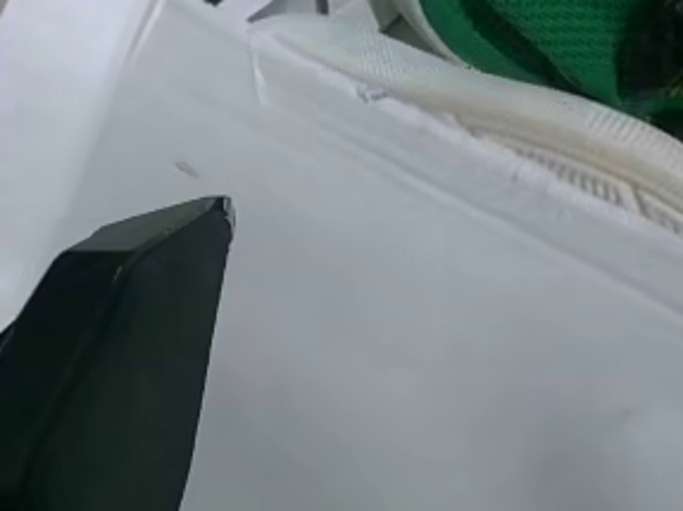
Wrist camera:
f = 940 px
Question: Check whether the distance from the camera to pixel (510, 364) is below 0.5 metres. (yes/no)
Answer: yes

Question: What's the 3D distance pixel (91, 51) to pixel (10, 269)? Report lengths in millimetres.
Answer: 55 millimetres

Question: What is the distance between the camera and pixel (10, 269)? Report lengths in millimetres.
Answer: 235 millimetres

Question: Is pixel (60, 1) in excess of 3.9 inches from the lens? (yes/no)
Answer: yes

